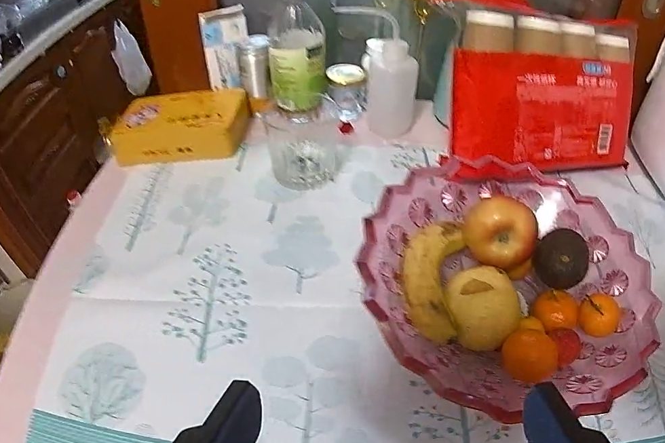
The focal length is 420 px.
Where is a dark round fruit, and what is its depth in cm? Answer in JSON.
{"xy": [560, 256], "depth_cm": 33.6}
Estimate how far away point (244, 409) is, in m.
0.104
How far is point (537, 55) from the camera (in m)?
0.398
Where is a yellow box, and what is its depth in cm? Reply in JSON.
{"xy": [176, 127], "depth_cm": 45.7}
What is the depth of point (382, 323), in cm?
29.7
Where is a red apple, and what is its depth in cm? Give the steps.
Location: (500, 225)
Opposite edges: (491, 265), (508, 198)
Apparent size = sqrt((508 - 491)**2 + (265 - 198)**2) = 69 px
Actual size ~ 5.9 cm
Depth = focal length * actual size / apparent size = 420 * 5.9 / 69 = 35.9 cm
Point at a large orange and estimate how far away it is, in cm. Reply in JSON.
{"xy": [598, 313], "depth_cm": 32.7}
